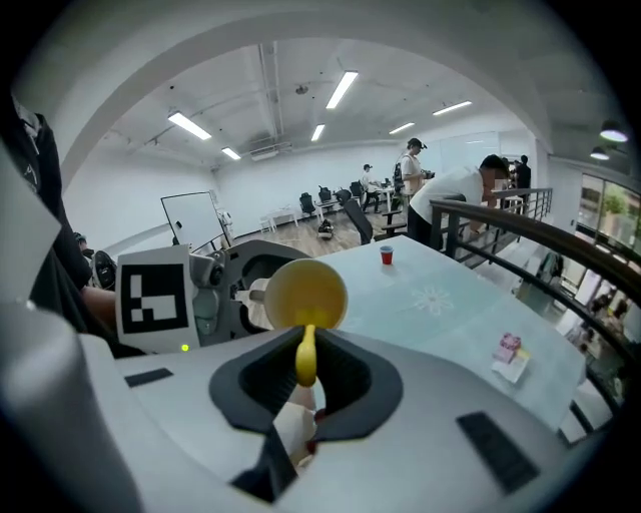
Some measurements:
Q: What's the camera's distance to the point at <391, 329>?
A: 1.4 feet
Q: Estimate the camera's range to the point at <199, 168>.
A: 13.0 feet
Q: If I'm looking through this camera, how far away is the point at <292, 186>?
A: 17.6 feet
Q: checking depth order, the point at <404, 298> or the point at <309, 225> nearer the camera?
A: the point at <404, 298>
Q: Work out how far the point at <223, 168> is from the camera's viewpoint.
A: 15.8 feet
Q: What's the distance from my viewpoint to the point at <443, 183>?
A: 2.8 feet
